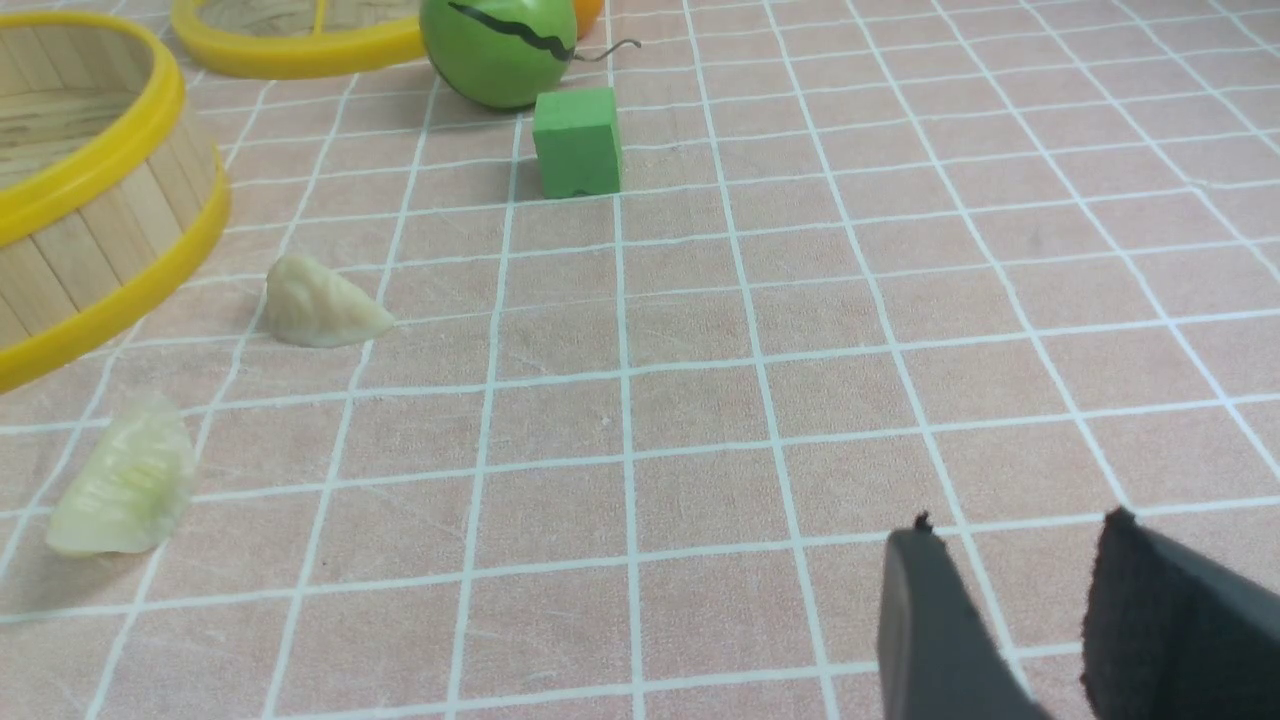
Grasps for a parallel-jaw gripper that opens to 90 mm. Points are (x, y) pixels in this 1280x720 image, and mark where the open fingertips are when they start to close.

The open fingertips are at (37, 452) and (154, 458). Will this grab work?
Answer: No

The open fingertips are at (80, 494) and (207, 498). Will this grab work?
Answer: Yes

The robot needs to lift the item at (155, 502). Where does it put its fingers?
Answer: [[54, 620], [203, 396]]

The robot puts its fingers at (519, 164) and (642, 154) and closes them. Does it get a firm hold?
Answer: Yes

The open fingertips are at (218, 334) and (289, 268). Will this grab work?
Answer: No

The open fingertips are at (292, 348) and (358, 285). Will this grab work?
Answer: Yes

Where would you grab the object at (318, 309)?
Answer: [[265, 366], [341, 263]]

